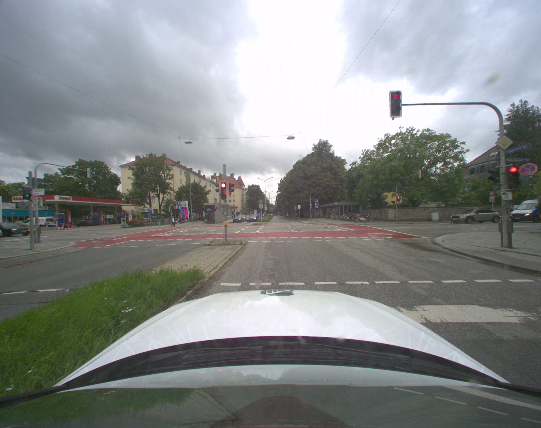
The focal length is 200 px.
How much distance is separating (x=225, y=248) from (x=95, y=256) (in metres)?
5.65

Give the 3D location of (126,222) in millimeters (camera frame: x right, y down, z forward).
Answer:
(-23472, 1585, 32156)

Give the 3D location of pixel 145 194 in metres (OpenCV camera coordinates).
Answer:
(-23.67, -3.25, 37.20)

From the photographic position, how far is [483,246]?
7.94 m

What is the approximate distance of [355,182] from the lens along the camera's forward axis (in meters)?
38.8

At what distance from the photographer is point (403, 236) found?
12.1 metres

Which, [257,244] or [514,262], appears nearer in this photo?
[514,262]

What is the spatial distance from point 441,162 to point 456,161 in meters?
2.45

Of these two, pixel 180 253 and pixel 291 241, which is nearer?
pixel 180 253

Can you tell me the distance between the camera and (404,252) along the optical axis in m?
7.63

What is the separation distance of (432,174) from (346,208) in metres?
16.5

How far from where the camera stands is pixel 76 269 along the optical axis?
646 centimetres

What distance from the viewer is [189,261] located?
650cm

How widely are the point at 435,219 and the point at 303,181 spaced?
99.0 feet

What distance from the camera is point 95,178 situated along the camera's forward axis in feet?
206

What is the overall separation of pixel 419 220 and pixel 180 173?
61.0m

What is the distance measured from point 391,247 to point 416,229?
31.3ft

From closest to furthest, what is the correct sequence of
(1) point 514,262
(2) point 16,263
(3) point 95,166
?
(1) point 514,262, (2) point 16,263, (3) point 95,166

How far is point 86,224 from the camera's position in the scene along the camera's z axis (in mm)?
42241

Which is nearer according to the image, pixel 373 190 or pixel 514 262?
pixel 514 262

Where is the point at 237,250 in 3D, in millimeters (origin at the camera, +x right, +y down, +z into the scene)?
(-1480, 1525, 8215)

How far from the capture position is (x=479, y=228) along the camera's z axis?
15.9 meters

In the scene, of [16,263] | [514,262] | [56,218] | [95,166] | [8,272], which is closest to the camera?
[514,262]
